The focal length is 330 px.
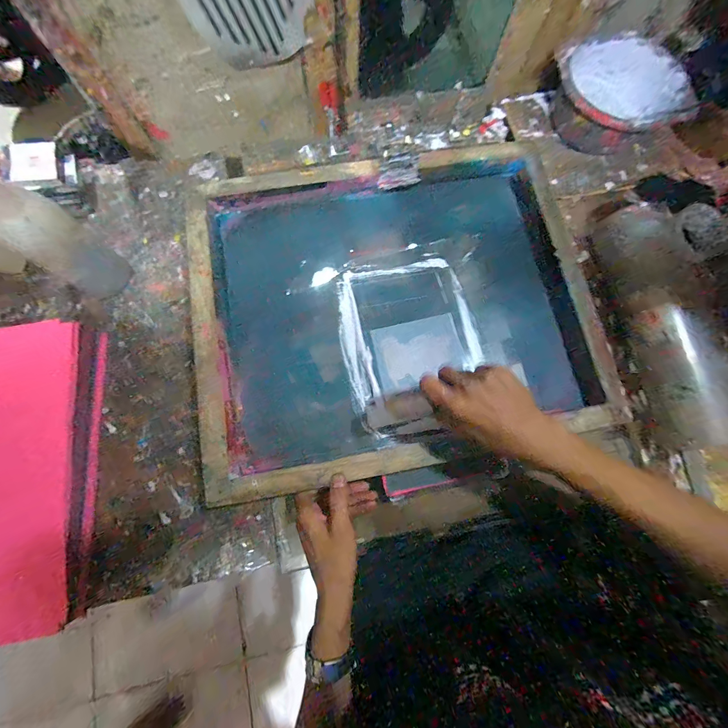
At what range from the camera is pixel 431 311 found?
49.0cm

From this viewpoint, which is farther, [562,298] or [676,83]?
[676,83]

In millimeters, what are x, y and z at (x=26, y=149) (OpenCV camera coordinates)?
(-467, -297, 453)

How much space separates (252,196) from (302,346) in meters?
0.237

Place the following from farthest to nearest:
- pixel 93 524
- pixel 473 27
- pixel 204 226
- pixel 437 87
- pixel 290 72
pixel 437 87 → pixel 473 27 → pixel 290 72 → pixel 204 226 → pixel 93 524

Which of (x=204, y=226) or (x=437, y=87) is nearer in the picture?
(x=204, y=226)

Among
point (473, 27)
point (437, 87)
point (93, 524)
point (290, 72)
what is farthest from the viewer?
point (437, 87)

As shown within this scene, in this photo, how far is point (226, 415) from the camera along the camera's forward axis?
1.359 feet

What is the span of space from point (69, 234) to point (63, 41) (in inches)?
10.34

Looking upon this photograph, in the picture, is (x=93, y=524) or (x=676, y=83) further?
(x=676, y=83)

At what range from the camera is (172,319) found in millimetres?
472

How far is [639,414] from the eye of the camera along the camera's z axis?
464 millimetres

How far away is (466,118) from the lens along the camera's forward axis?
0.737m

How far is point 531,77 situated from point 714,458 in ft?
2.404

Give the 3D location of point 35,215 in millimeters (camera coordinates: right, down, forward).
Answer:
(-351, -158, 349)

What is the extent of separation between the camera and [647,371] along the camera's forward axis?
46.9cm

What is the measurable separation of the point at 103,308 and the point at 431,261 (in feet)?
1.587

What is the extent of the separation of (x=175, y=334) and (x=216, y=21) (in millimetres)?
411

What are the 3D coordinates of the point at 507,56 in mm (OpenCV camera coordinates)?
(280, -597, 635)

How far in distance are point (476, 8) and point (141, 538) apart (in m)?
1.021

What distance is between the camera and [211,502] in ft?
1.312

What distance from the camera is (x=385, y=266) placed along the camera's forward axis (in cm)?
51.0

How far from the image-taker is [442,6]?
0.622m
